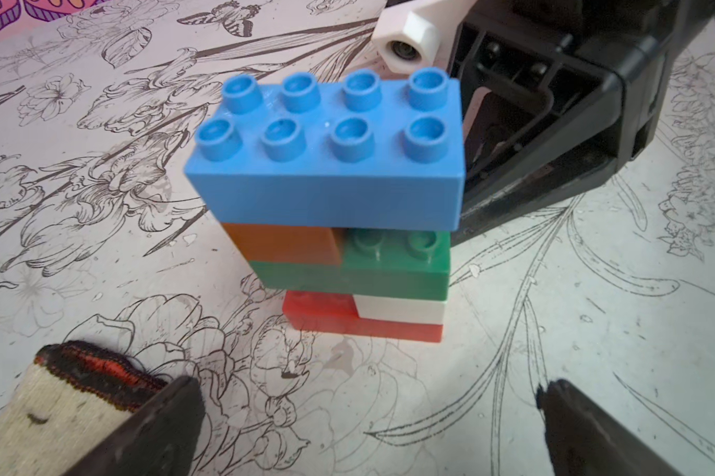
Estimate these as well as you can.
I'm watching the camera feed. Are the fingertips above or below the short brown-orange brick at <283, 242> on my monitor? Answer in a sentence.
The fingertips appear below the short brown-orange brick at <283, 242> in the picture.
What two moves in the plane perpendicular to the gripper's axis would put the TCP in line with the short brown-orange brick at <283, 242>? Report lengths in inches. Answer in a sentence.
Aligning the claw with the short brown-orange brick at <283, 242> in the gripper frame takes 1.0 inches left and 1.3 inches up.
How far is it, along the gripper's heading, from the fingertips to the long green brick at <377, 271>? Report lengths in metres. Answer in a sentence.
Along the tool axis, the long green brick at <377, 271> sits beyond the tool tip by 0.023 metres.
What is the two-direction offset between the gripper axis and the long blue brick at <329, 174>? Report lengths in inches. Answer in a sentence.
In the gripper's frame, pointing the fingers straight at the long blue brick at <329, 174> calls for a shift of 0.4 inches left and 2.3 inches up.
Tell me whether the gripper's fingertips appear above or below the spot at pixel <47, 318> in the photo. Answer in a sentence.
The gripper's fingertips appear below the spot at pixel <47, 318> in the photo.
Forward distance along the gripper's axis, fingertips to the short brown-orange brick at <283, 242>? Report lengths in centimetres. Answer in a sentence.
The remaining forward travel before the fingers are even with the short brown-orange brick at <283, 242> is 2.1 centimetres.
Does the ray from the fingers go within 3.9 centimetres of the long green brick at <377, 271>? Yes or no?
Yes.
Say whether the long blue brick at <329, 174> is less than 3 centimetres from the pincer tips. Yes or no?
No.
